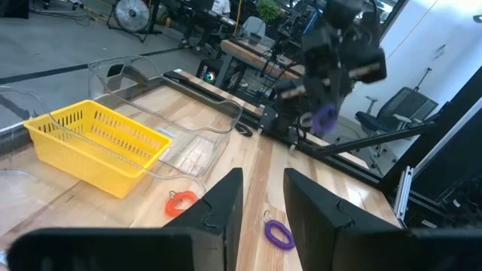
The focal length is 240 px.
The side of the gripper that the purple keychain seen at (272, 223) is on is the right.
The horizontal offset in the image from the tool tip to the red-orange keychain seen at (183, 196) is 0.102 m to the left.
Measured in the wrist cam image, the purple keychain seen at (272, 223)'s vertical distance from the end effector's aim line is 0.222 m down.
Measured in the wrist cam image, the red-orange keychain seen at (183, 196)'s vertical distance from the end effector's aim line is 0.158 m down.
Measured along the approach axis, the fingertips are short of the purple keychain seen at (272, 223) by 0.243 m.
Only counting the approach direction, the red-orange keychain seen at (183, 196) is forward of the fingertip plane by 0.226 m.
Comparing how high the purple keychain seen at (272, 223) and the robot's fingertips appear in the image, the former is lower.
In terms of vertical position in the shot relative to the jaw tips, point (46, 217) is further down.
